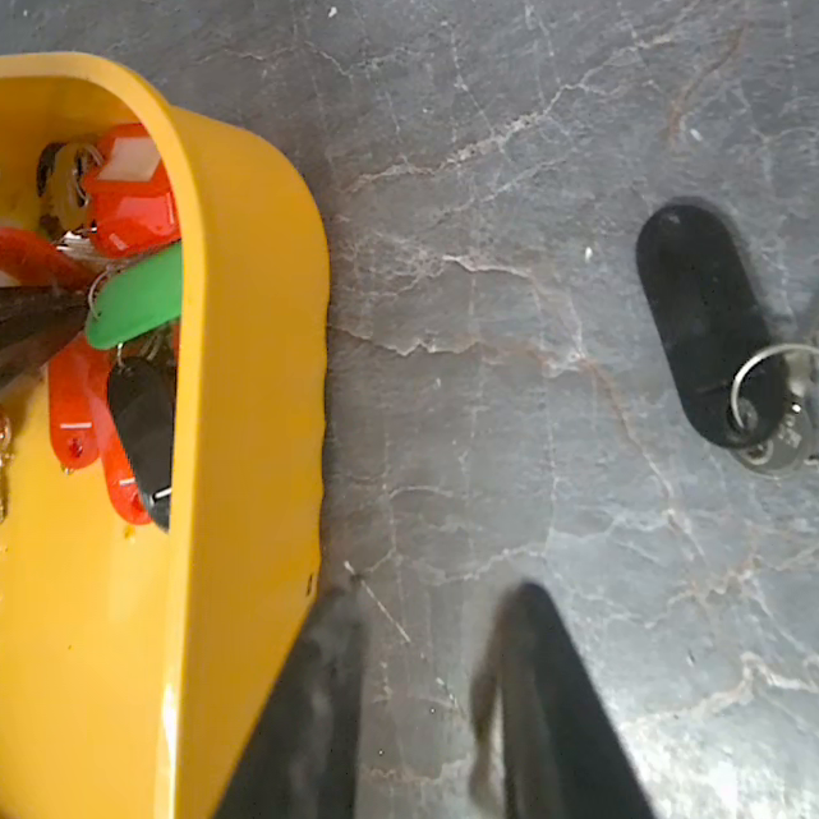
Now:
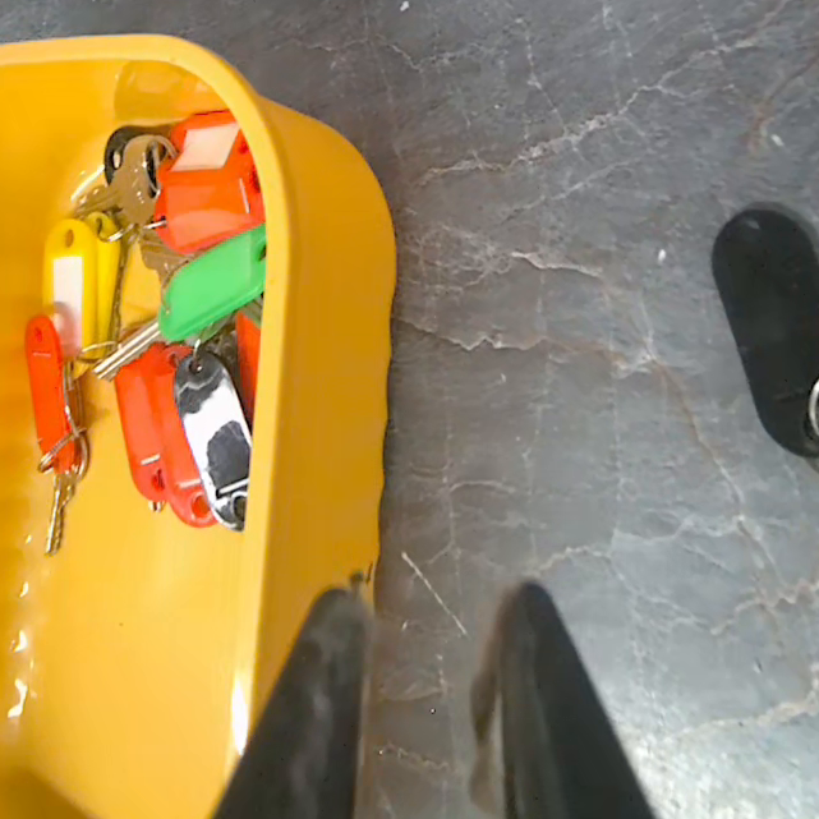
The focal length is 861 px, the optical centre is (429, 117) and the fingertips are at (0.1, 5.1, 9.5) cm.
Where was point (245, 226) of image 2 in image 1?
[173, 236]
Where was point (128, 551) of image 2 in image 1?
[76, 569]
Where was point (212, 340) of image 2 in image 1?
[145, 346]
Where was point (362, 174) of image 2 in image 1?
[292, 183]
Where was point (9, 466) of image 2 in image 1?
out of view
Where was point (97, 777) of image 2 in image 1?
[47, 803]
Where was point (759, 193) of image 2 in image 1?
[680, 188]
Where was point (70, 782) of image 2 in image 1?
[22, 810]
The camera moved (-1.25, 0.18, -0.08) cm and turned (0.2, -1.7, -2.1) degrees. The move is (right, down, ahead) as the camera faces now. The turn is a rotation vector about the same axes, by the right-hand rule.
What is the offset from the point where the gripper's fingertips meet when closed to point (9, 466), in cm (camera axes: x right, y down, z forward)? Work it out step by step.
Same point in image 1: out of view, so can't triangulate
Depth by eye ≈ 29.0 cm
Right of the camera ≈ -14.2 cm
Down from the camera ≈ 11.0 cm
Offset = (right, down, depth) - fingertips = (-14.2, 11.0, 29.0) - (0.1, 5.1, 9.5) = (-14.3, 5.9, 19.5) cm
Is that point where the fingertips would close? no
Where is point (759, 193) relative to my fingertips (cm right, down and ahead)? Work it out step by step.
Same point in image 1: (680, 188)
Lens distortion: small
Without the rotation = (680, 188) rotated by (-0.2, 1.7, 2.1) degrees = (705, 201)
Shift in x = 705 - 759 = -54 px
Pixels from centre = 705 - 429 = 276 px
Depth = (focal length * move right - pixels from centre * move ahead) / shift = (861 * (-1.25) - 276 * (-0.08)) / (-54) = (-1076.25 - (-22.08)) / (-54) = -1054.17 / (-54) = 19.5 cm
Right of the camera = (x - centre x) * depth / focal length = (759 - 429) * 19.5 / 861 = 7.5 cm
Down from the camera = (y - centre y) * depth / focal length = (193 - 117) * 19.5 / 861 = 1.7 cm
Offset = (right, down, depth) - fingertips = (7.5, 1.7, 19.5) - (0.1, 5.1, 9.5) = (7.4, -3.4, 10.0) cm
Is that point where the fingertips would close? no
